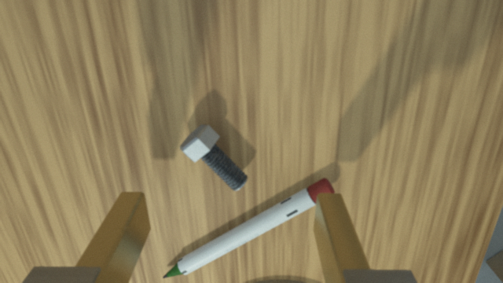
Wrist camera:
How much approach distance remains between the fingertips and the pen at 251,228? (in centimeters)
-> 1.4cm
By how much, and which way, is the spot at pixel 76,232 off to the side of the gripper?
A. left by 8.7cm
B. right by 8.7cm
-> A. left by 8.7cm
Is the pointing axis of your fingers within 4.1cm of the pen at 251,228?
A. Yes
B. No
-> A. Yes
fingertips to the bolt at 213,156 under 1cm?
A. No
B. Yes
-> A. No
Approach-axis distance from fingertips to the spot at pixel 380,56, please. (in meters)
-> 0.024m
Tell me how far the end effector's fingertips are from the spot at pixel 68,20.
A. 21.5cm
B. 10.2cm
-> B. 10.2cm
